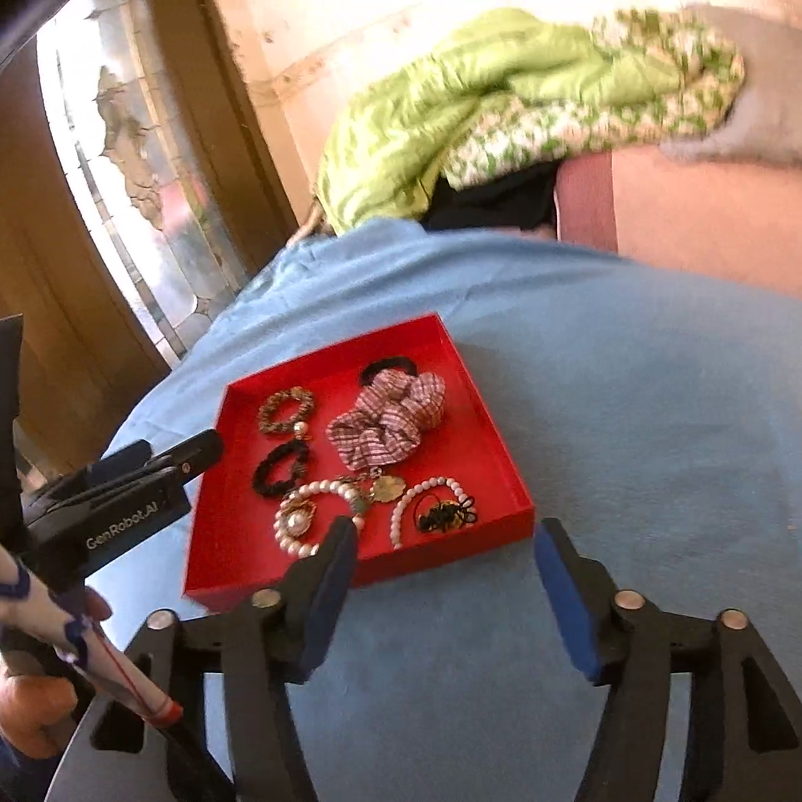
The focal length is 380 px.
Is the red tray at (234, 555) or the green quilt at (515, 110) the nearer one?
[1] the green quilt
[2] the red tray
2
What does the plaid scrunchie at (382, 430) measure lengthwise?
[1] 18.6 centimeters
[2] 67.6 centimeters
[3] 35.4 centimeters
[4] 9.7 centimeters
4
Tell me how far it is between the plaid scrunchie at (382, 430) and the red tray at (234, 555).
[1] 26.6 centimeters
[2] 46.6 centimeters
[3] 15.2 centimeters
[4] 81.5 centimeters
3
